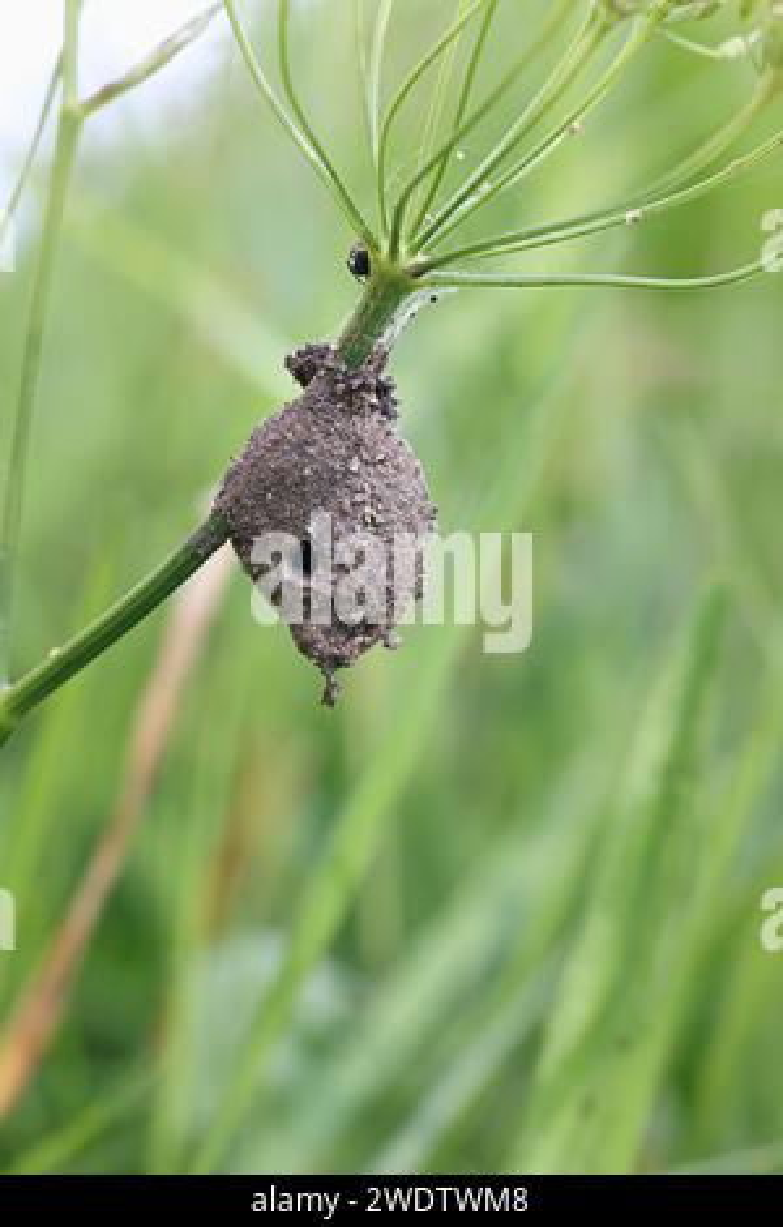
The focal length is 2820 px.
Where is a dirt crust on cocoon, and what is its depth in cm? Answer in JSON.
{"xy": [335, 499], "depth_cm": 12.0}
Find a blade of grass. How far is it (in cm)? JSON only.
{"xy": [374, 800], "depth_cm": 20.0}
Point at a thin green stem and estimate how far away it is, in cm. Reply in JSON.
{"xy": [591, 280], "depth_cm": 11.5}
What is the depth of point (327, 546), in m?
0.120
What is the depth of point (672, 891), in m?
0.188
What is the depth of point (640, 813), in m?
0.188
